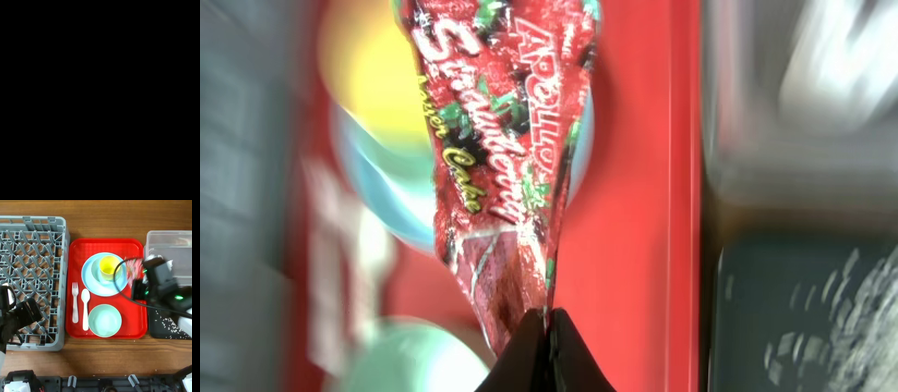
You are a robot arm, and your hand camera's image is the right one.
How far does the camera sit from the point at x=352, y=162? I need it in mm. 278 millimetres
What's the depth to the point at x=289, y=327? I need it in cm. 28.0 centimetres
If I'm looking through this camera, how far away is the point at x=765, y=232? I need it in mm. 209 millimetres
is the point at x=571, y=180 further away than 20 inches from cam no
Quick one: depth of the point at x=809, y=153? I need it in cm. 20.5 centimetres
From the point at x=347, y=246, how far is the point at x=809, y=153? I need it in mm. 331 millimetres
